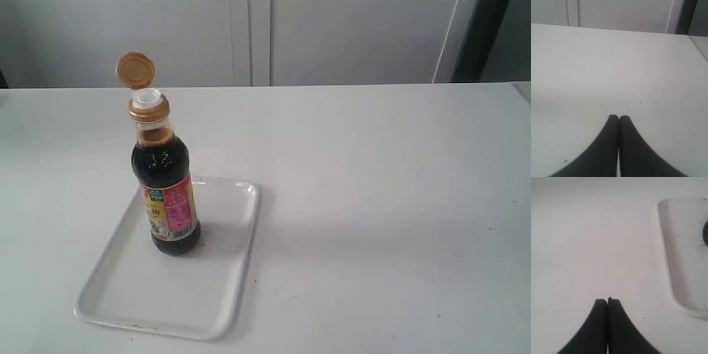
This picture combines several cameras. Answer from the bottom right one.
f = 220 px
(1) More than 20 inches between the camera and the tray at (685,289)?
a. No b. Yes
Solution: a. No
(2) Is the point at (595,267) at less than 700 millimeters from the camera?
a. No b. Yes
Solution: b. Yes
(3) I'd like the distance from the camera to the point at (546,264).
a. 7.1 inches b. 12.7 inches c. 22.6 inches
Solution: b. 12.7 inches
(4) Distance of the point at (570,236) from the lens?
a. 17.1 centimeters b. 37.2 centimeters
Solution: b. 37.2 centimeters
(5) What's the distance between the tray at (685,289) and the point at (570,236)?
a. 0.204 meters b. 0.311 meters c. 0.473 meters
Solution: a. 0.204 meters
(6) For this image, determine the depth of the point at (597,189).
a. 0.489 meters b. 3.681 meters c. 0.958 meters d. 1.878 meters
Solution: a. 0.489 meters
